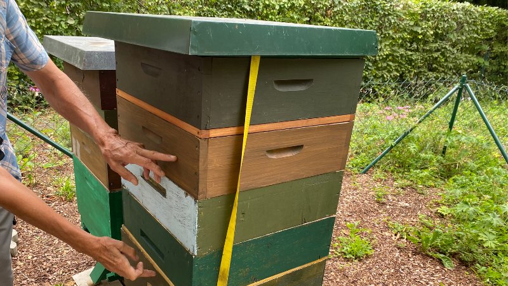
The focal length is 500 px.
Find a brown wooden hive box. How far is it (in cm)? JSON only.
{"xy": [226, 151], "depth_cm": 114.7}
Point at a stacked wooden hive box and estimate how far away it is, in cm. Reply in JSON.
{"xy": [86, 152], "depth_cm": 178.0}
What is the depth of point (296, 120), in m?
1.225
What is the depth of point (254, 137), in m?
1.167
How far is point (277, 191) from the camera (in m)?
1.272
